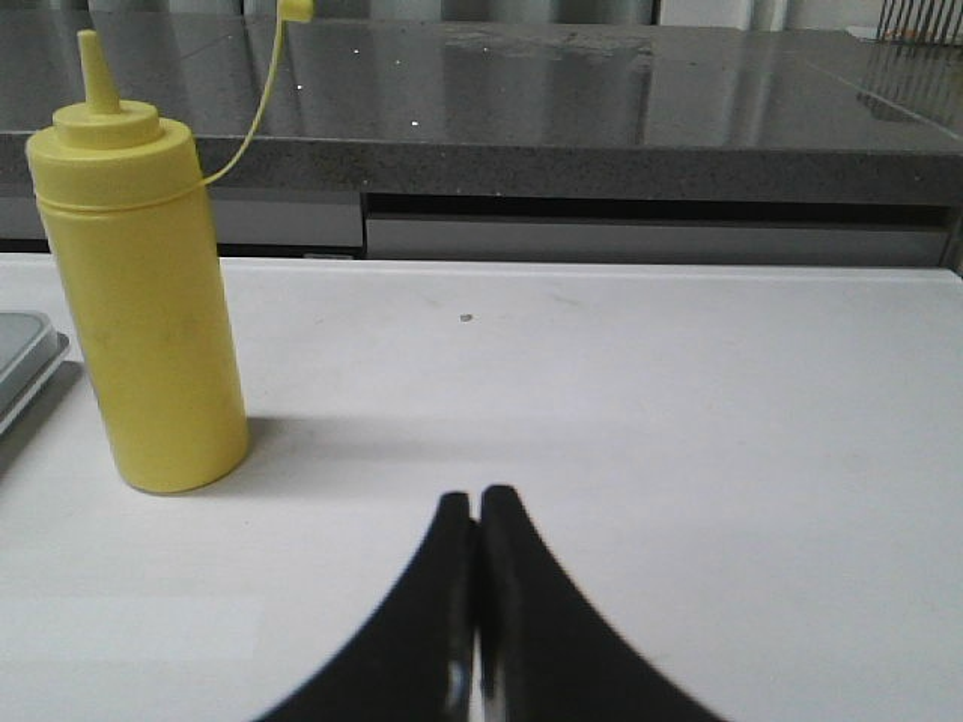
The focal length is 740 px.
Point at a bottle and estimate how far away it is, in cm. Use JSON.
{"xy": [118, 184], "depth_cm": 27.6}
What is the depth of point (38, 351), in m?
0.41
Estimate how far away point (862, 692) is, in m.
0.27
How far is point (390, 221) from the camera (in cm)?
57.9
